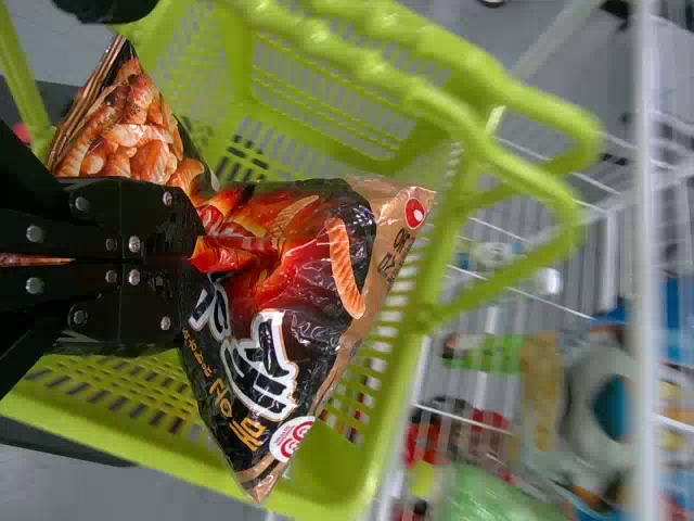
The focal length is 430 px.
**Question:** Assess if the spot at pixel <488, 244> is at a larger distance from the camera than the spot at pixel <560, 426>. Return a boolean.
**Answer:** true

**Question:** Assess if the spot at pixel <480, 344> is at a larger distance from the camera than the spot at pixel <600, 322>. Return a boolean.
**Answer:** true

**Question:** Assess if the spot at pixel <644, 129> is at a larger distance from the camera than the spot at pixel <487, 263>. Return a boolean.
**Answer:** false

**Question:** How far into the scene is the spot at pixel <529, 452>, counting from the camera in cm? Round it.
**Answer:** 42 cm

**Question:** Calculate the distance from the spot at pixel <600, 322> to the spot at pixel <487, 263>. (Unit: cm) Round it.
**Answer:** 31 cm

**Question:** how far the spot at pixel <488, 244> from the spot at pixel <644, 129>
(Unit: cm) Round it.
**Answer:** 53 cm

